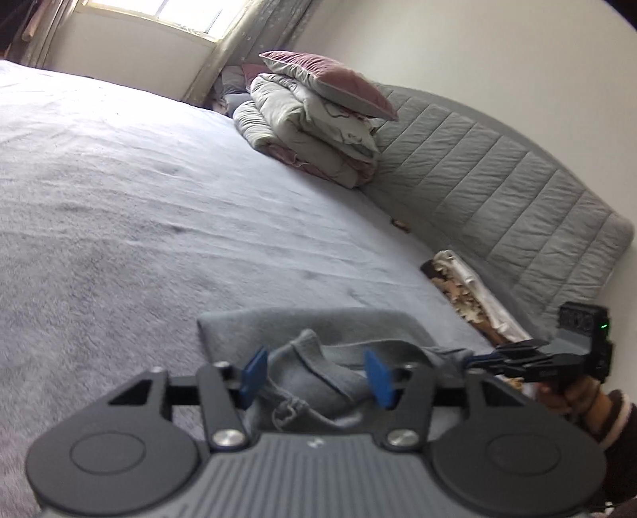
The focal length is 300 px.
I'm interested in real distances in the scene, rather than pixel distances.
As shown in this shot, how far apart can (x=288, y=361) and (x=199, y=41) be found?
2.67 metres

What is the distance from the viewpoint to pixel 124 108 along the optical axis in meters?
0.68

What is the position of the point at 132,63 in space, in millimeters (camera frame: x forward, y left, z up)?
(1530, 1440, 1710)

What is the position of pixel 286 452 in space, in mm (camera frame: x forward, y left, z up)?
(54, 6, -36)

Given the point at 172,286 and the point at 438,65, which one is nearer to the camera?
the point at 172,286

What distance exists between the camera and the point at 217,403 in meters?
0.07

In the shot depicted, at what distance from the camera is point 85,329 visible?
16.5cm

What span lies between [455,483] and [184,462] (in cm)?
5.4

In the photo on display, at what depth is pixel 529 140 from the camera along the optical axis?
0.88m

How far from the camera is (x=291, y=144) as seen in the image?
1.01 metres

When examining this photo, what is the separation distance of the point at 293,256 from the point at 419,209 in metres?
0.87

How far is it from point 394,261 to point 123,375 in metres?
0.65

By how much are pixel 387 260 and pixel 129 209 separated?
55.6 cm

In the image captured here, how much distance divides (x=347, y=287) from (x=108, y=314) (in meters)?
0.34

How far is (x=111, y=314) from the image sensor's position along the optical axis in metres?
0.19

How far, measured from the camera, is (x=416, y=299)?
0.58 m

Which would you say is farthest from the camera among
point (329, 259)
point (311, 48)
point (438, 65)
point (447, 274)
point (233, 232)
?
point (311, 48)

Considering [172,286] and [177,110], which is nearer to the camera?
[172,286]

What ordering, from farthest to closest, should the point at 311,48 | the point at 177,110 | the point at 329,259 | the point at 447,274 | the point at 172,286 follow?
the point at 311,48, the point at 177,110, the point at 447,274, the point at 329,259, the point at 172,286

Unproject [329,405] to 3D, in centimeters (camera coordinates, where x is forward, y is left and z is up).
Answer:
(18.7, -1.0, -8.3)

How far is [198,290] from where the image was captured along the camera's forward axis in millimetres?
269

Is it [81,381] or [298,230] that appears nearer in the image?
[81,381]

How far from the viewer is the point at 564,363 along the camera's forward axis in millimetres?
231
